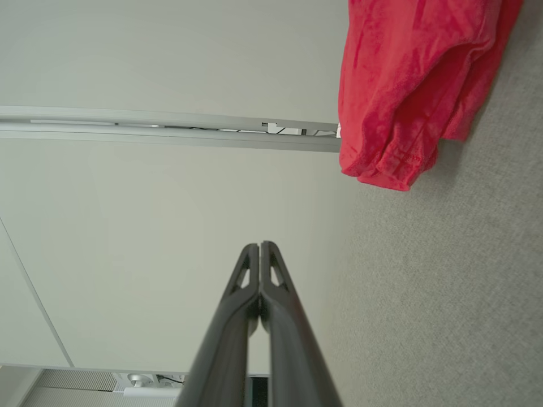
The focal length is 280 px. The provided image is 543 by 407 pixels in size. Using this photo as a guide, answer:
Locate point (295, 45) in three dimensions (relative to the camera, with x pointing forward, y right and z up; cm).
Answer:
(55.0, 4.8, 31.4)

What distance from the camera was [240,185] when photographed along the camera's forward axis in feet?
2.224

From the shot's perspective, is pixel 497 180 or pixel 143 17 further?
pixel 143 17

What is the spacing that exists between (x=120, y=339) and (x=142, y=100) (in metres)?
0.841

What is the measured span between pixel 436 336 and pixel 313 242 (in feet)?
1.855

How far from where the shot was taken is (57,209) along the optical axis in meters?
0.685

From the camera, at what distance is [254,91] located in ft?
1.915

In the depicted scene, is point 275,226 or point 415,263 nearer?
point 415,263

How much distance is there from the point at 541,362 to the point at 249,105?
57.3 cm

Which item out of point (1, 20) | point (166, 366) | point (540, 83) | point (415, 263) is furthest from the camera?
point (166, 366)

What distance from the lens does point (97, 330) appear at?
2.994 ft

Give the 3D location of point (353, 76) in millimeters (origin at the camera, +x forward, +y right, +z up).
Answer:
(211, 61, 96)

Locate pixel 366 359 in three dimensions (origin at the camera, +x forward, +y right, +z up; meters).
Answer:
(0.319, 0.107, -0.177)

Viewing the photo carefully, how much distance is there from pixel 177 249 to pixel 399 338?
63.1cm

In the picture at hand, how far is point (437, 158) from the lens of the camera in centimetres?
21.0

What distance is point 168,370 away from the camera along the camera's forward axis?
1.047 metres

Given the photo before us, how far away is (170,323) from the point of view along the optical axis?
0.910 metres

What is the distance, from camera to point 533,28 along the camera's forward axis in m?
0.139

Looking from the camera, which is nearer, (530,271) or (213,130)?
(530,271)

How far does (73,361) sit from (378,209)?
1.295 meters

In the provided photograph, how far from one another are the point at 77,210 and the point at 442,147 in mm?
793

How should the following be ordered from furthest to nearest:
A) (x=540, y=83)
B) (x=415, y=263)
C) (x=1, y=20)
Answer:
(x=1, y=20) > (x=415, y=263) > (x=540, y=83)

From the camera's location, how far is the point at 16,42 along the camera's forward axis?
514 millimetres
